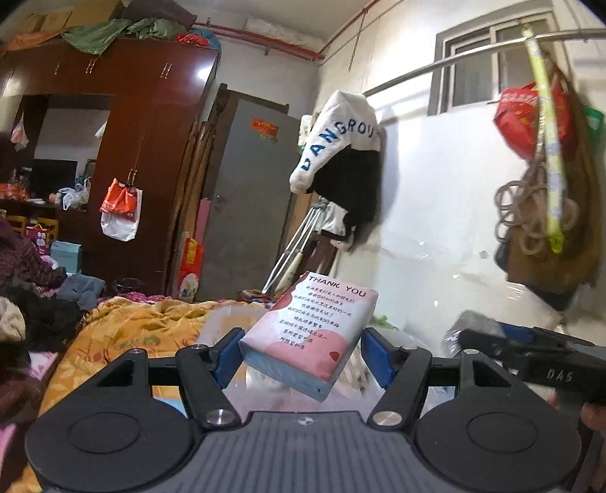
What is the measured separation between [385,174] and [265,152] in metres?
1.519

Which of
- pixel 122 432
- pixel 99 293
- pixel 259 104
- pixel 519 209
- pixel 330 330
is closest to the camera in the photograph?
pixel 122 432

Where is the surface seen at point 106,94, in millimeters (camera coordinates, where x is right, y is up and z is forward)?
(-1633, 1455, 1569)

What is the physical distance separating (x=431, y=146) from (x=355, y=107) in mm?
454

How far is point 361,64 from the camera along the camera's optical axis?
1.703m

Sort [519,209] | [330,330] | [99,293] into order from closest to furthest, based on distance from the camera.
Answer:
[330,330], [519,209], [99,293]

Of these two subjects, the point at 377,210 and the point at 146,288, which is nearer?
the point at 377,210

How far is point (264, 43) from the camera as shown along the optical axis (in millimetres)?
2274

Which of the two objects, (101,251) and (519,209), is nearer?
(519,209)

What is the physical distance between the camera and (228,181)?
244.7cm

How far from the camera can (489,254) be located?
0.769 m

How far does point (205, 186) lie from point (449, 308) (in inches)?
90.73

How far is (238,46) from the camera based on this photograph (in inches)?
89.16

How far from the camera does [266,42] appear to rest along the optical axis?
2.254 meters

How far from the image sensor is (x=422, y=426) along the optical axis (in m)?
0.055

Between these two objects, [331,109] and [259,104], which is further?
[259,104]

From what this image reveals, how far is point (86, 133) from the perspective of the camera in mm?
1904

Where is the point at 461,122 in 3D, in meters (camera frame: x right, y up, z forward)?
(0.641, 0.595, 0.897)

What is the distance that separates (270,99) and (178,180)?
4.333 ft

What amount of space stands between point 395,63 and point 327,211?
1064 mm

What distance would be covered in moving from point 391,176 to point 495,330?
125.1 cm

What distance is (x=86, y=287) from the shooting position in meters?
1.022

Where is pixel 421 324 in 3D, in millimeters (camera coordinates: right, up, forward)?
(455, -213, 1011)
